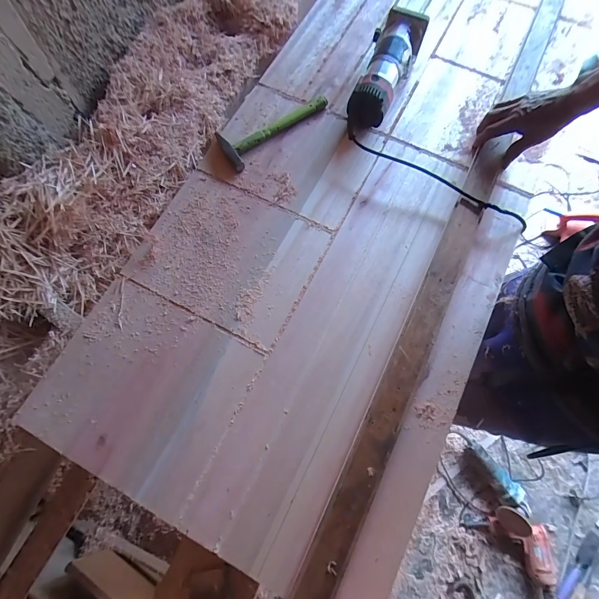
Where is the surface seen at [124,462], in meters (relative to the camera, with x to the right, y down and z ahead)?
(-0.258, 0.240, 0.461)

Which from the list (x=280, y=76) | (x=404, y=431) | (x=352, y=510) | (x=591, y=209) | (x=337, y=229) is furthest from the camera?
(x=591, y=209)

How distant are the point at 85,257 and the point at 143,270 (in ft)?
0.440

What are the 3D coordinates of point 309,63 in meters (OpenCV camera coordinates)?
(0.022, -0.519, 0.688)

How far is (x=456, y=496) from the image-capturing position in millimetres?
1080

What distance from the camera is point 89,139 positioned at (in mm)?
592

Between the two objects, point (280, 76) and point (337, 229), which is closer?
point (337, 229)

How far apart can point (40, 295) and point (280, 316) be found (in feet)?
1.383

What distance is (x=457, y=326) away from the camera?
523 mm

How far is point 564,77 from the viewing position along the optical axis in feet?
2.233

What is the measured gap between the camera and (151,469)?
1.503 ft

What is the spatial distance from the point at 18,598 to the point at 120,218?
2.293 feet

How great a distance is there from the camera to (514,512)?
0.999m

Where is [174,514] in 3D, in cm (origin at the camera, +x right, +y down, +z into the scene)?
(-17.7, 30.6, 44.4)

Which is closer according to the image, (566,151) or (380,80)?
(380,80)

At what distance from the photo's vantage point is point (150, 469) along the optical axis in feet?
1.503

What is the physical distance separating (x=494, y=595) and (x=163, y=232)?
1.424m

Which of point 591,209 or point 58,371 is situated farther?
point 591,209

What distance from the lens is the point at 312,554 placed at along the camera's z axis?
0.415 meters

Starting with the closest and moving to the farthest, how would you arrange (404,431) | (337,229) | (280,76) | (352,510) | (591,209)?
1. (352,510)
2. (404,431)
3. (337,229)
4. (280,76)
5. (591,209)

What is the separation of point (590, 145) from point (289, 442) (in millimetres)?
1880

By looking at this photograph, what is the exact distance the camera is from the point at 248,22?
30.40 inches

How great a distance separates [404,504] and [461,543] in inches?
34.21
